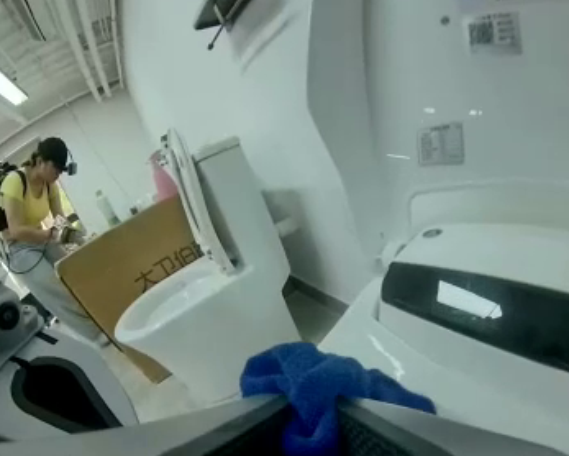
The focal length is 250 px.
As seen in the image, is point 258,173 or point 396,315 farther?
point 258,173

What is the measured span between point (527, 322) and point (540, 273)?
42mm

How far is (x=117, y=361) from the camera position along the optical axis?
1217 mm

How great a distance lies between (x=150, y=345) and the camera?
24.01 inches

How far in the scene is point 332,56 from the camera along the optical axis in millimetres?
230

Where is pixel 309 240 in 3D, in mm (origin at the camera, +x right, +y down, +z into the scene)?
(87, 43, 884)

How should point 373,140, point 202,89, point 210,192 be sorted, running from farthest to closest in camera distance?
point 202,89, point 210,192, point 373,140

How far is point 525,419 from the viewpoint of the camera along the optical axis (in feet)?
0.303

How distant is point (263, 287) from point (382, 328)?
0.544 meters

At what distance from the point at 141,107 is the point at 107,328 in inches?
124.59

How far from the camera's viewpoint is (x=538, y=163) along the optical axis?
5.62 inches

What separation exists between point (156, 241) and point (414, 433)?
101.6 cm

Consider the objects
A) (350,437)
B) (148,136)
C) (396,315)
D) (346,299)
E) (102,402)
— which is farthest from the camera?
(148,136)

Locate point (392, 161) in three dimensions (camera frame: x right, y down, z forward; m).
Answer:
(0.116, -0.076, 0.258)

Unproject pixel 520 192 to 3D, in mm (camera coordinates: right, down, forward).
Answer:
(198, -40, 160)

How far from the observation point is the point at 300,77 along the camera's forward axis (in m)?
0.548

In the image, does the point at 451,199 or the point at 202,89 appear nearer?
the point at 451,199

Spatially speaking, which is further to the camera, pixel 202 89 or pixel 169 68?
pixel 169 68

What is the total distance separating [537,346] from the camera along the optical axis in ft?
0.337

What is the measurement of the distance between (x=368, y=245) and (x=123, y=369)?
150.2 cm

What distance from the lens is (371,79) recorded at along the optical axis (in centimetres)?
25.2

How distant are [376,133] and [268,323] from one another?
2.209 ft

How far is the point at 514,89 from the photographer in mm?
146
